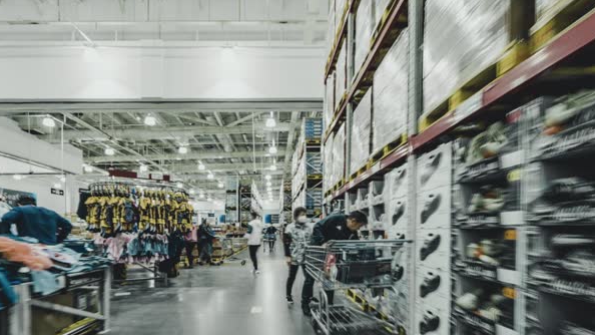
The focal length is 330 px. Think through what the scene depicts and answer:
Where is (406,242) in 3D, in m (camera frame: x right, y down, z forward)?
(1.05, 0.73, 3.31)

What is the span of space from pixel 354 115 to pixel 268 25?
14.4ft

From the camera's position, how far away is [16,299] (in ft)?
8.70

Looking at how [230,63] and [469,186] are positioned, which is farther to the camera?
[230,63]

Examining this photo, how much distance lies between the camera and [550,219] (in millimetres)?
1735

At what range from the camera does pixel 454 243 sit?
8.58 ft

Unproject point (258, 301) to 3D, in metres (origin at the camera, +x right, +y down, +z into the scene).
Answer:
(-0.70, 2.38, 5.86)

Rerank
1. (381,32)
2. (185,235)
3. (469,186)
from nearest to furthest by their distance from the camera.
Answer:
(469,186)
(381,32)
(185,235)

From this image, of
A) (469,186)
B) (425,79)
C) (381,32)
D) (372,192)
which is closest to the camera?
(469,186)

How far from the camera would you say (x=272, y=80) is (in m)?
8.55

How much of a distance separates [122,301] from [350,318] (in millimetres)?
4027

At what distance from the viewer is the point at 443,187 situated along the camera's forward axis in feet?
9.05

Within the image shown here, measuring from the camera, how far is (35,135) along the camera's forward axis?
14224 millimetres

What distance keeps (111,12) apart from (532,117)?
9877 mm

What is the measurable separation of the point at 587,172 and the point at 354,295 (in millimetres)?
4326

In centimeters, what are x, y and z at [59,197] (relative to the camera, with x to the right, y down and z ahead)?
(-1445, 179, 1924)

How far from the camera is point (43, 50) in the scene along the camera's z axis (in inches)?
320

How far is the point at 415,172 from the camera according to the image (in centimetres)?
327

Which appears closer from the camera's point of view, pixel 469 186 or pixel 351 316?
pixel 469 186

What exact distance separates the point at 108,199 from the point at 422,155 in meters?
6.35

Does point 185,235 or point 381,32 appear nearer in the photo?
point 381,32

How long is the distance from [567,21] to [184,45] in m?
8.30

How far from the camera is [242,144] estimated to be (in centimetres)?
2153
